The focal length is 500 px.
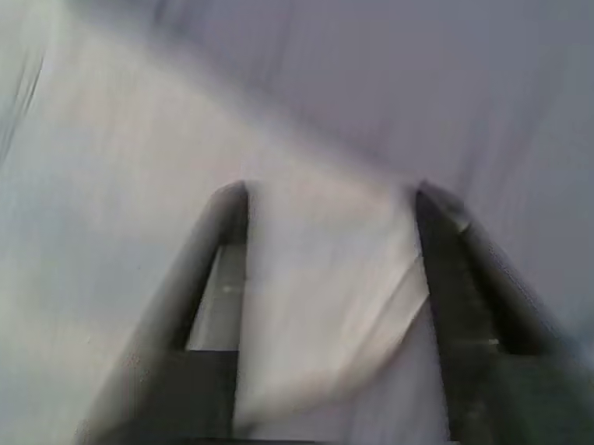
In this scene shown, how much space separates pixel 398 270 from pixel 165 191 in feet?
0.492

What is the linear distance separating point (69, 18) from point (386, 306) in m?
0.282

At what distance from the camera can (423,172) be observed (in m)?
0.291

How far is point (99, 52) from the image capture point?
0.324 meters

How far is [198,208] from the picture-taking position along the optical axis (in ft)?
0.999

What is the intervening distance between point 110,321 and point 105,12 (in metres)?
0.205

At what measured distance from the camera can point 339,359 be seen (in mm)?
279

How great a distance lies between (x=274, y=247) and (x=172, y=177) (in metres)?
0.079

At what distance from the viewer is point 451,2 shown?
0.303 metres

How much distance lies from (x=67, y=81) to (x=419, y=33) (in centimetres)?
23.2

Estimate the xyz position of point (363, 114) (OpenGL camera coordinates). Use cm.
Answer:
(4.1, 6.6, -30.0)

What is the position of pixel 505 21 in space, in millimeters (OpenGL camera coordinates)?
(128, 124, -297)

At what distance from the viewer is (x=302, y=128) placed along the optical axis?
30.4cm

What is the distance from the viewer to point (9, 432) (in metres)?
0.287

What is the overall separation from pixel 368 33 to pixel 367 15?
0.012m

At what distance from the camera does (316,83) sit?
30.6 cm

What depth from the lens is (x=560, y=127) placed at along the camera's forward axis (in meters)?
0.285

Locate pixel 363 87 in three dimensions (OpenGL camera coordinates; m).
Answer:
(0.041, 0.084, -0.303)
